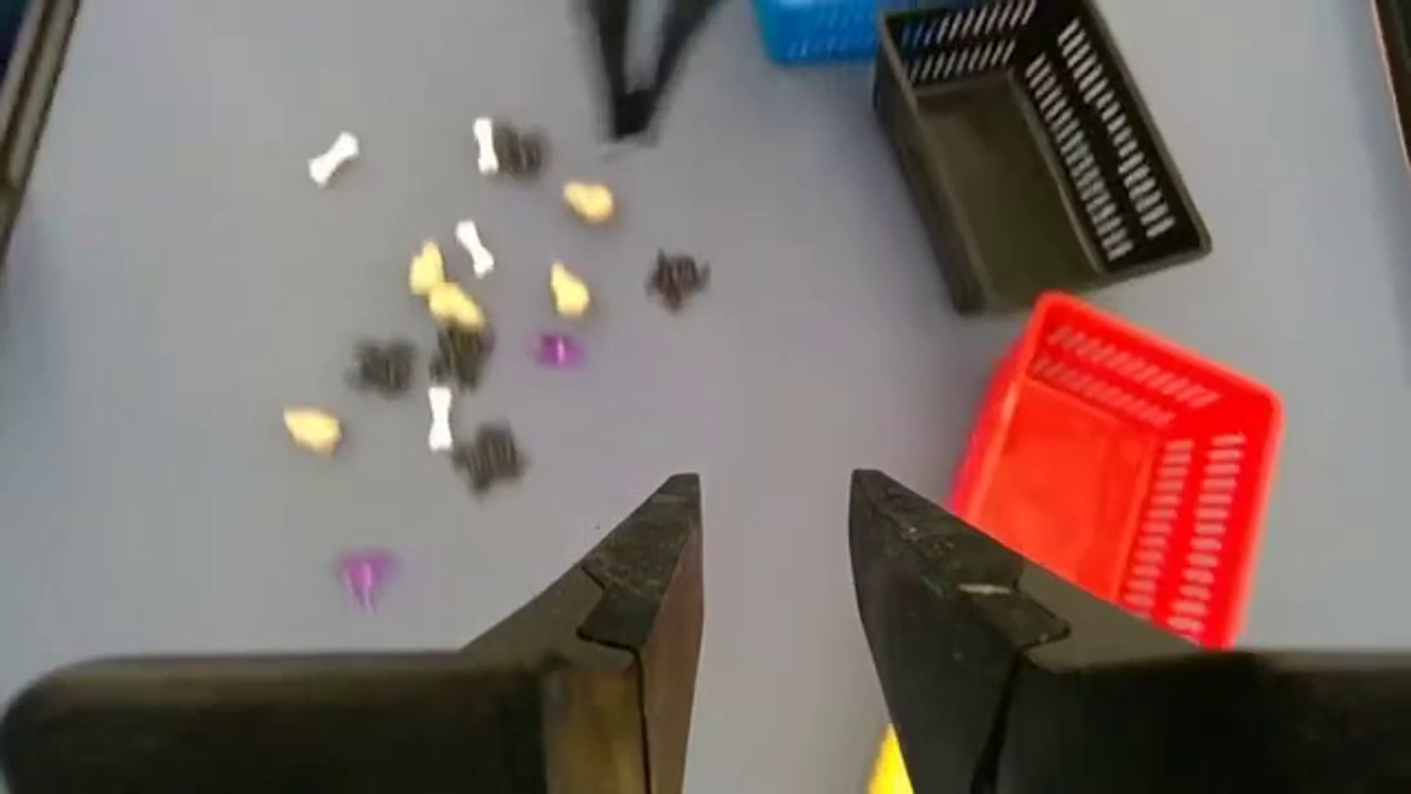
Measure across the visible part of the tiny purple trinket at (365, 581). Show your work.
Actual size ≈ 2.5 cm
Edges: (365, 550), (365, 609)
Size in the image = 609 - 550 = 59 px
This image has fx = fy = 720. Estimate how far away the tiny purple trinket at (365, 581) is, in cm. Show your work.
Distance = focal length × actual size / size in the image = 720 × 2.5 / 59 = 30.5 cm
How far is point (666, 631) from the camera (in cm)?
7.1
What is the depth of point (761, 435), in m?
0.334
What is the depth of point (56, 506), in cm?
29.9
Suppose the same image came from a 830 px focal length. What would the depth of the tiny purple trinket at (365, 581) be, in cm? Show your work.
Distance = focal length × actual size / size in the image = 830 × 2.5 / 59 = 35.2 cm
